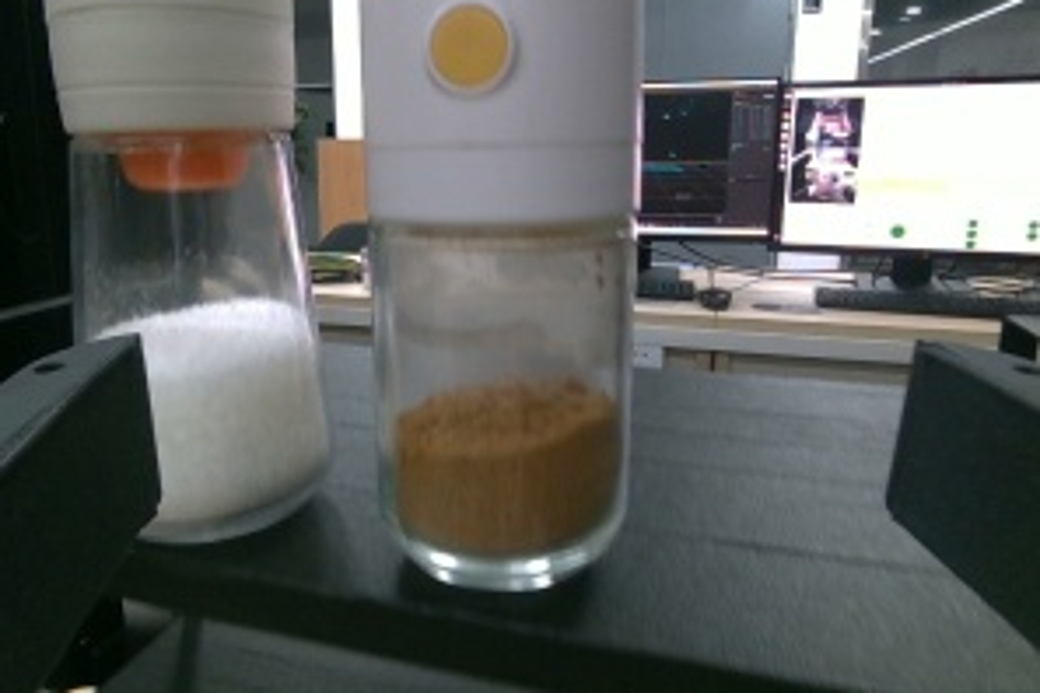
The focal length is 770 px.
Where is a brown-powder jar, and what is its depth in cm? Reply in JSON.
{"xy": [505, 264], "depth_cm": 15.7}
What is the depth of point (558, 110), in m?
0.149
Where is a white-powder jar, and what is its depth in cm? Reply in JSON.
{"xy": [187, 243], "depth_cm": 19.1}
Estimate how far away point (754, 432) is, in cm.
27.3
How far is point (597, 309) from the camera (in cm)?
16.5
